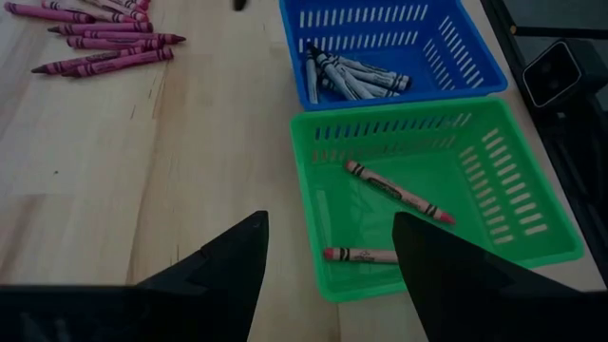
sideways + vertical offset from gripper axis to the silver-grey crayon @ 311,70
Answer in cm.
0.6cm left / 4.8cm up
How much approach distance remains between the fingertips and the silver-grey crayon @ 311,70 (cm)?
18.2cm
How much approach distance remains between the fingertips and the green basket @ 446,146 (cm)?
14.5cm
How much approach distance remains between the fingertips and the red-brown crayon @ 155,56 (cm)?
19.8cm
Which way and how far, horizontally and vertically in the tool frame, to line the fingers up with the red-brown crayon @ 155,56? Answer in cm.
14.7cm left / 6.1cm up
